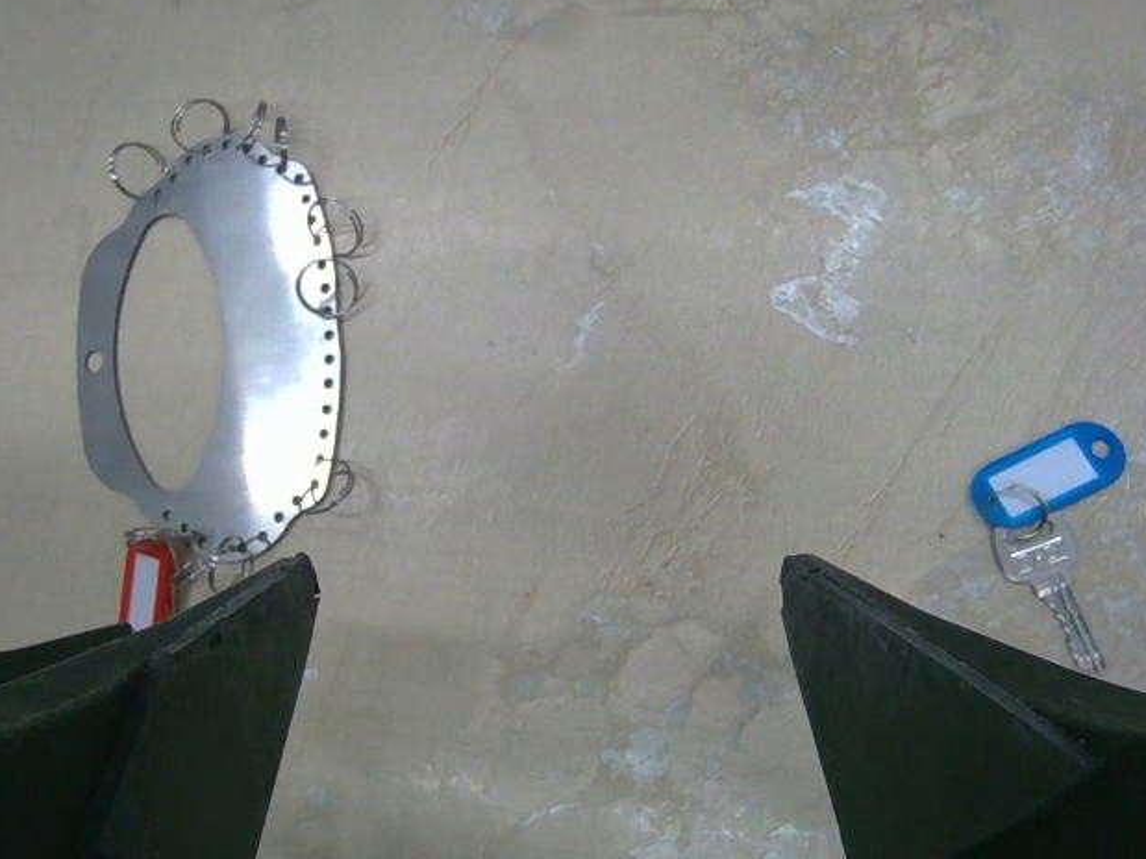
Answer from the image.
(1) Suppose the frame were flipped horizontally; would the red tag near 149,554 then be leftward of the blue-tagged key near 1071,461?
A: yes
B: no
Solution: B
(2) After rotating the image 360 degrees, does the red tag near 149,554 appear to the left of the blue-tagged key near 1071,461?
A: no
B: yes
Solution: B
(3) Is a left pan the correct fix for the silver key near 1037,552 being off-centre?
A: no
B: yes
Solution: A
